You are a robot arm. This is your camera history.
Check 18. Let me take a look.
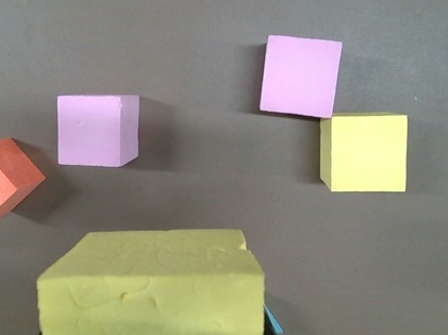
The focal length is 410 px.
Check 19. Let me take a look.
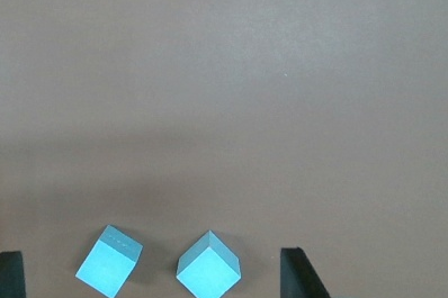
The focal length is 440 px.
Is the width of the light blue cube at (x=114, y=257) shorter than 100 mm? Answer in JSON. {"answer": true}
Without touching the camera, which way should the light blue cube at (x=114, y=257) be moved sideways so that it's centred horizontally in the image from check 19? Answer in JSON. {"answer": "right"}
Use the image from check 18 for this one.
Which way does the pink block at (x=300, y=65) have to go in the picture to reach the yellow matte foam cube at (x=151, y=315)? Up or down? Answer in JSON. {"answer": "down"}
